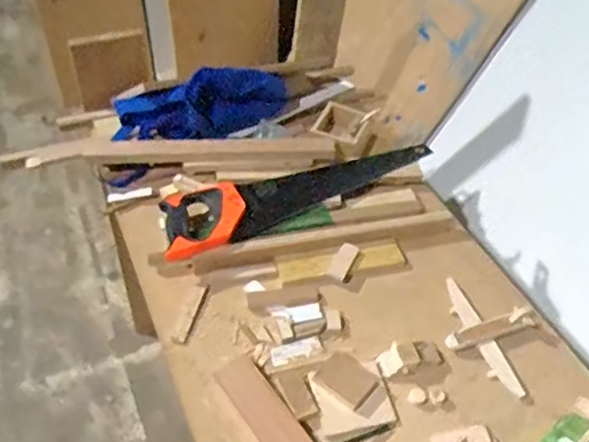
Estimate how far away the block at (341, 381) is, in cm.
77.2
